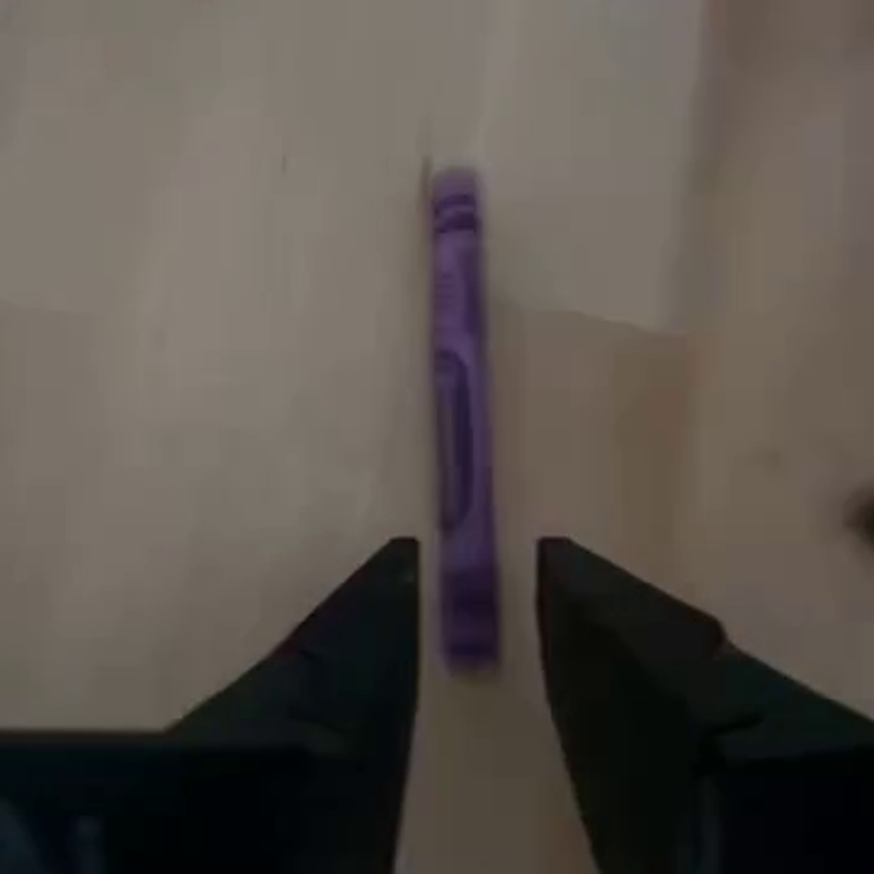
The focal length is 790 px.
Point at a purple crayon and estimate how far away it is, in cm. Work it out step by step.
Location: (467, 569)
Edges: (458, 168), (470, 666)
Size in the image = sqrt((470 - 458)^2 + (666 - 168)^2) = 498 px
True size ≈ 8.4 cm
Distance = focal length * true size / size in the image = 790 * 8.4 / 498 = 13.3 cm
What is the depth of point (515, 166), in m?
0.144
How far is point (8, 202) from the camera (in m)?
0.130
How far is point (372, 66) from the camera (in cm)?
14.5
